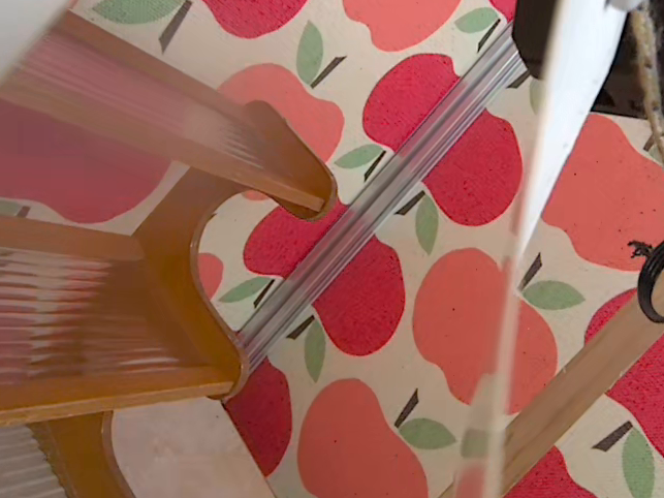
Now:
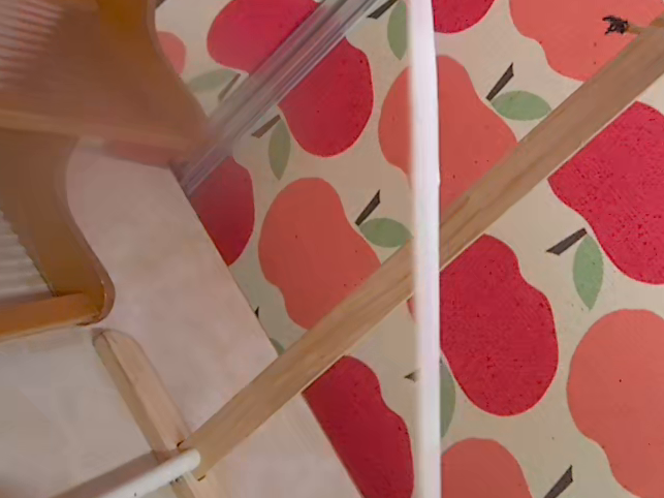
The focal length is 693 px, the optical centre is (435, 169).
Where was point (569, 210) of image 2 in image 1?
[612, 402]
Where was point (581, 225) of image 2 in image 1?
[626, 418]
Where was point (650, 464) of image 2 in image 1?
out of view
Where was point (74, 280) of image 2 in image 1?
out of view
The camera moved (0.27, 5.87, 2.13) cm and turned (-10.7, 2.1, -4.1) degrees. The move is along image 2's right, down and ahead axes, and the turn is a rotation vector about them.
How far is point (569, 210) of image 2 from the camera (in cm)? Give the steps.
Same point in image 1: (612, 402)
Lens distortion: small, but non-square pixels can throw off triangulation
Depth by eye ≈ 72.0 cm
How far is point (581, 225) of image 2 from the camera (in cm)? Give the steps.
Same point in image 1: (626, 418)
Lens distortion: small, but non-square pixels can throw off triangulation
Depth by eye ≈ 71.4 cm
